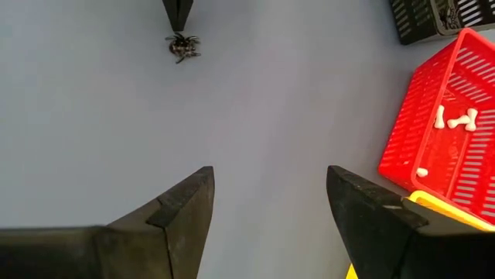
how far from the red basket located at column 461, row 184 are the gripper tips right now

25.8 centimeters

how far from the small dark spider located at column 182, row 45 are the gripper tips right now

17.0 centimeters

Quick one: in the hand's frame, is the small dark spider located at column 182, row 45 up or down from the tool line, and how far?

5.5 centimeters up

